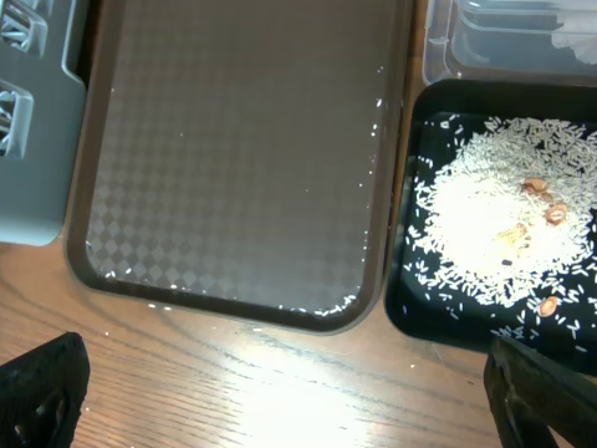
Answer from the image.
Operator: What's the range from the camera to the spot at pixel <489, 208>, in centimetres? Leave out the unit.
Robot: 30.8
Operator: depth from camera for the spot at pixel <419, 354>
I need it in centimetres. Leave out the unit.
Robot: 31.5
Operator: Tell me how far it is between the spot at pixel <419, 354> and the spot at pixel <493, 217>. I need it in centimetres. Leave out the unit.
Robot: 11.8
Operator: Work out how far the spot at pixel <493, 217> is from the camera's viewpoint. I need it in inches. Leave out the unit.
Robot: 12.1
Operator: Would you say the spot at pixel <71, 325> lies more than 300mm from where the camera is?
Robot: Yes.
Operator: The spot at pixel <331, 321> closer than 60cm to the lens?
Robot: Yes.
